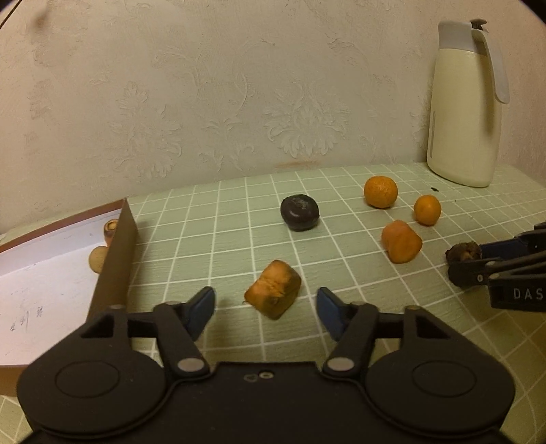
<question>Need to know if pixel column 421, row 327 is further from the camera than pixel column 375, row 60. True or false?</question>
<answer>false</answer>
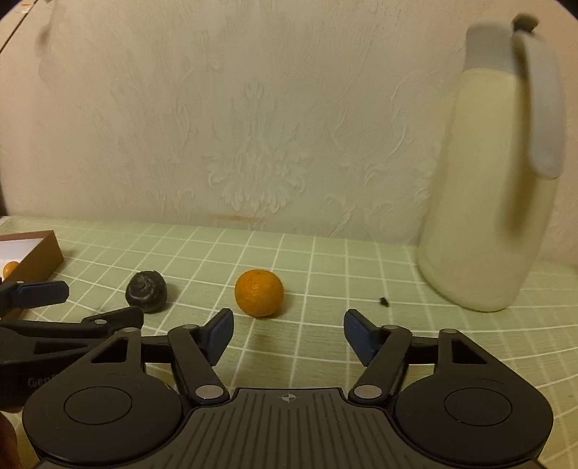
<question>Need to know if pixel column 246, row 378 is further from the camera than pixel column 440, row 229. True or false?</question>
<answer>false</answer>
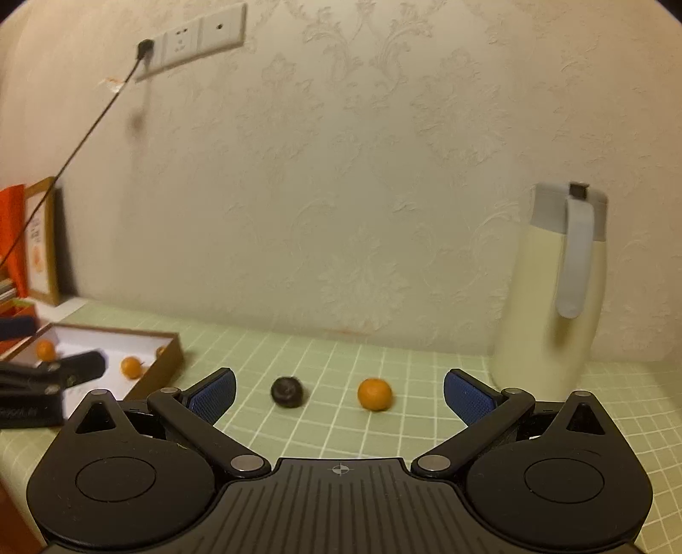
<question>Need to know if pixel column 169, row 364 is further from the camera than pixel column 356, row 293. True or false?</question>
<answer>false</answer>
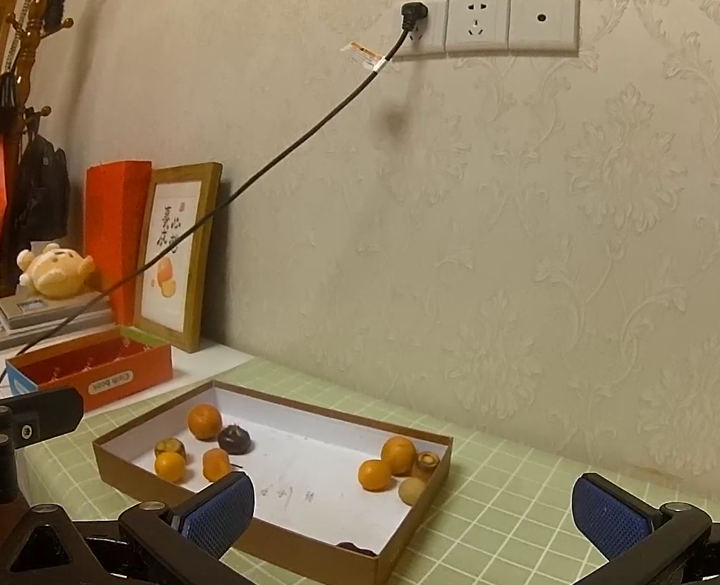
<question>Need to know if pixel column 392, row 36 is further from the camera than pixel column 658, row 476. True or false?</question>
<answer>true</answer>
